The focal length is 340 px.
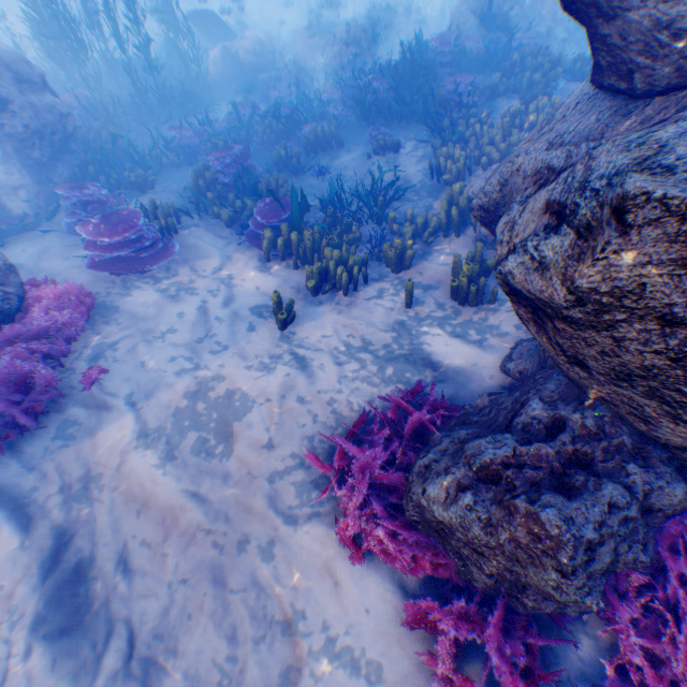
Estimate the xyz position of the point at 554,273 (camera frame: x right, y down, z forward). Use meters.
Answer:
(1.62, -0.54, 2.64)

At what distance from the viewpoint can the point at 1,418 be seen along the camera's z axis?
4.62m

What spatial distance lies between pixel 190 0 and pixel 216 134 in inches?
1403

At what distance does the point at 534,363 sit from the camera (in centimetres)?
439

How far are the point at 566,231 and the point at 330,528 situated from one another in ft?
12.1

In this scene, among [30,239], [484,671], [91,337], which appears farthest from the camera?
[30,239]

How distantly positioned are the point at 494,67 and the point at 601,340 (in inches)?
479

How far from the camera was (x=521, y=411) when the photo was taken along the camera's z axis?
3395 mm

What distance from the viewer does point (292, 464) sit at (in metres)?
4.27

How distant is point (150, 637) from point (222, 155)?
8.96 meters

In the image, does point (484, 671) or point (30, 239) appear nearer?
point (484, 671)

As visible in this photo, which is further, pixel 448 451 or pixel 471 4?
pixel 471 4

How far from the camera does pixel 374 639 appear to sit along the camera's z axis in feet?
10.9

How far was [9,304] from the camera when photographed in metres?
5.10

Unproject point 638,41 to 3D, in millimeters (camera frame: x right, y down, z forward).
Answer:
(2634, -2701, 3070)

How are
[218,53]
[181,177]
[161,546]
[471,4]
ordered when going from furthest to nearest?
[218,53] → [471,4] → [181,177] → [161,546]

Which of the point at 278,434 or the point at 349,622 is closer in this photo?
the point at 349,622

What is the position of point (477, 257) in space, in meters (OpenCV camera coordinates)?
(2.29, -1.48, 5.88)

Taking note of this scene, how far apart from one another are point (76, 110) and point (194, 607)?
1440 centimetres

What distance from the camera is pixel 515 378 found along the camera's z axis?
4.66 m

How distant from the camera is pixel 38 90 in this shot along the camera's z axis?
8062 millimetres

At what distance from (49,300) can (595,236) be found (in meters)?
6.97

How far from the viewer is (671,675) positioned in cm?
274
